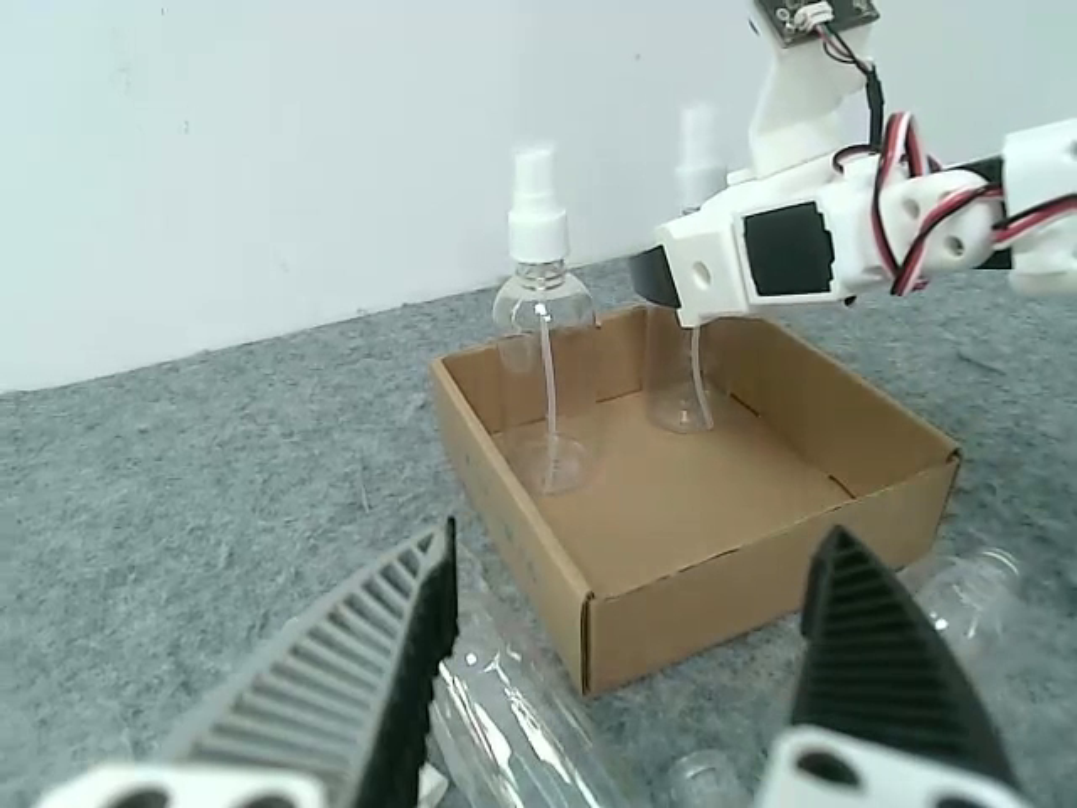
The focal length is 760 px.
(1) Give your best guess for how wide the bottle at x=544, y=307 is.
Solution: About 4.2 cm.
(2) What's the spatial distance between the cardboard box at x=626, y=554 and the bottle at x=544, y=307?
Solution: Just about 10.7 cm.
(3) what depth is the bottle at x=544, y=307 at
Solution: Close to 30.1 cm.
